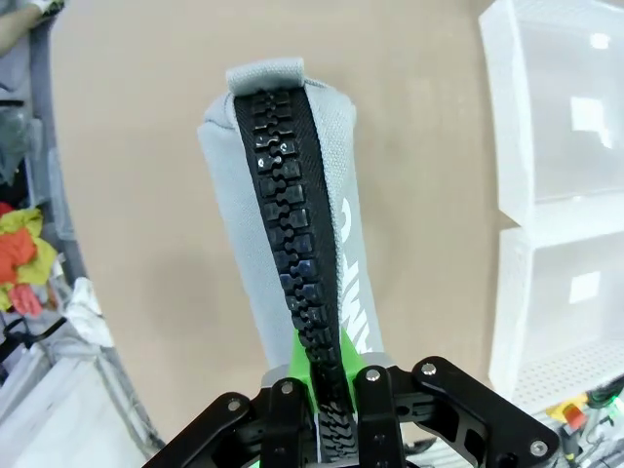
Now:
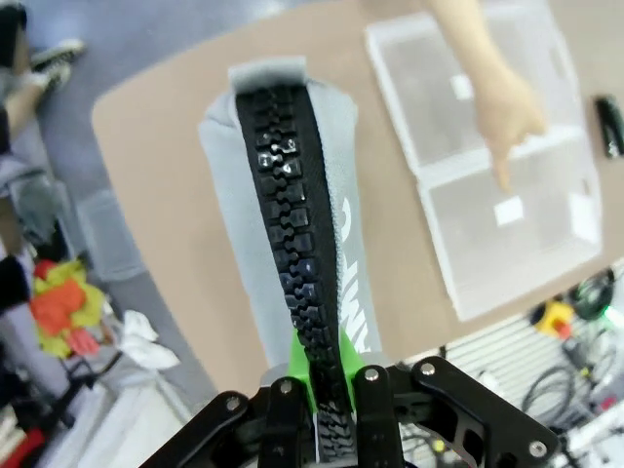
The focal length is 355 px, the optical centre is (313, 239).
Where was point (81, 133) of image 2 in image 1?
hidden
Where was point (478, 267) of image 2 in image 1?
[531, 350]
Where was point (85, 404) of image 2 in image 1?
[19, 363]
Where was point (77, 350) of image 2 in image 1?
[18, 307]
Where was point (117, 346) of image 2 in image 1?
[61, 313]
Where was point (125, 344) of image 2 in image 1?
[70, 312]
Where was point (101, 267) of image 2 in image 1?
[61, 222]
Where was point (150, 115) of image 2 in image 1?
[134, 32]
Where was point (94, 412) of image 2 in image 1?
[25, 376]
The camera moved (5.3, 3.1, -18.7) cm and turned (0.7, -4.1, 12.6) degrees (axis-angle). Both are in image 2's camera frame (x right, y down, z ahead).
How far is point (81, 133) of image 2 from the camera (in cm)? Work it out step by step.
In image 1: hidden, so can't triangulate
Depth by eye ≈ 126.5 cm
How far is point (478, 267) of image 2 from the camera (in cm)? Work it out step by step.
In image 1: (531, 350)
Lens distortion: too large to triangulate
Depth by eye ≈ 53.4 cm
